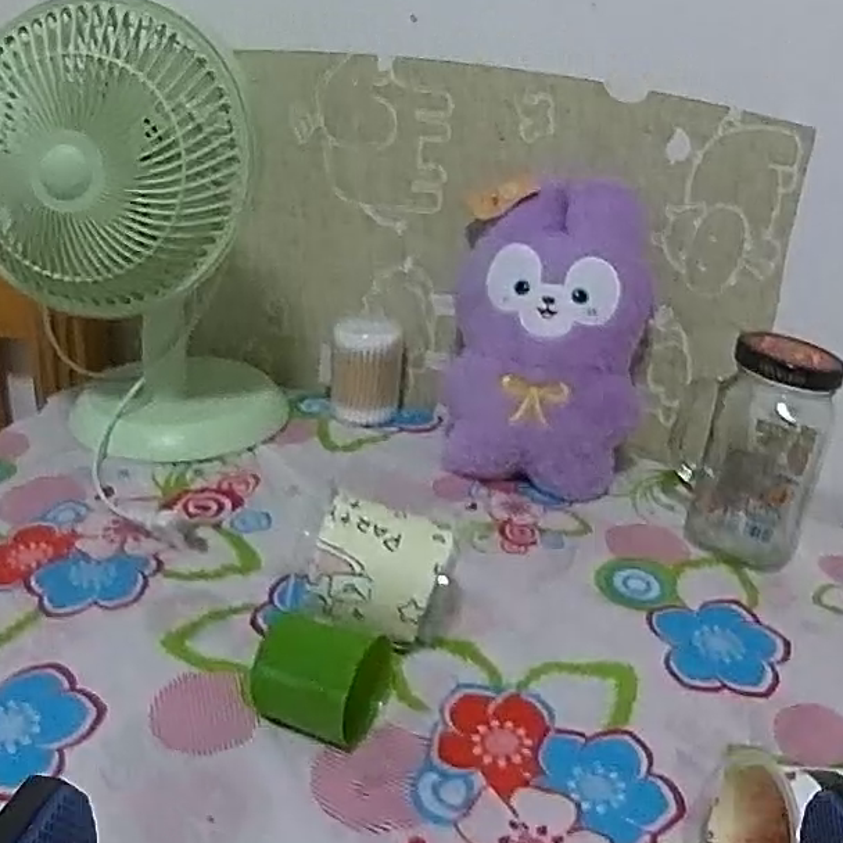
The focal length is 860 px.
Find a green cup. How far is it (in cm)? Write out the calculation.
Pixel: (316, 680)
Edge pixels: (299, 731), (340, 626)
Span in the image = sqrt((340 - 299)**2 + (731 - 626)**2) = 113 px
Physical span ~ 5.0 cm
Depth = focal length * physical span / span in the image = 860 * 5.0 / 113 = 38.1 cm
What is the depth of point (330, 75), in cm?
58.8
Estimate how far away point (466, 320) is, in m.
0.592
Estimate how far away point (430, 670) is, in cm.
42.3
